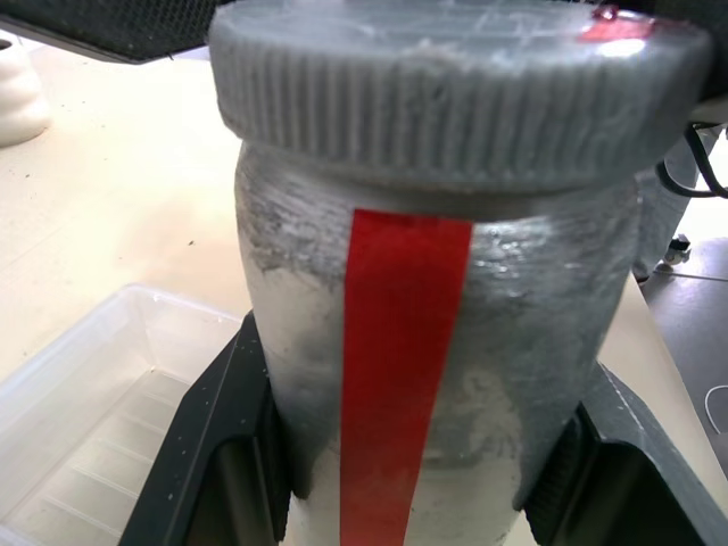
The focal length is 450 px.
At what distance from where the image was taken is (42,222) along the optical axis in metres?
0.332

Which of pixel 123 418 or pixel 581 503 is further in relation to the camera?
pixel 123 418

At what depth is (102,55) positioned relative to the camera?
0.066 meters

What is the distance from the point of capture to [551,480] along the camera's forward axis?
6.5cm

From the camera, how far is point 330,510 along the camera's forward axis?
0.067 meters

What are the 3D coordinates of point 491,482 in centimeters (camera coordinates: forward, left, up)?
(6.1, -1.7, -2.9)

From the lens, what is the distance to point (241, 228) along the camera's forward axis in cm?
5.9

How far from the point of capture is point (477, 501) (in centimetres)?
6.2

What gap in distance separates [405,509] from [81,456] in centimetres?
19.2

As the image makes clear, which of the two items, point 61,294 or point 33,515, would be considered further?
point 61,294

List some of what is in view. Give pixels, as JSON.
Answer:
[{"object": "silvery-grey red-striped jar", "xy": [432, 375]}]

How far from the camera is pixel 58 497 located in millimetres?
181

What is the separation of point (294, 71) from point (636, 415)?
0.064 metres

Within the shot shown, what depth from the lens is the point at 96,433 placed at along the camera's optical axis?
0.668 ft

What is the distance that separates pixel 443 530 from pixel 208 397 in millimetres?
39

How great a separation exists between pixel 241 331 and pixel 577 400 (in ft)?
0.173

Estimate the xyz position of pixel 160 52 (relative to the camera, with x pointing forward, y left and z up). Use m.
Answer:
(0.070, 0.032, 0.035)

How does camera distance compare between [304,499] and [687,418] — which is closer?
[304,499]
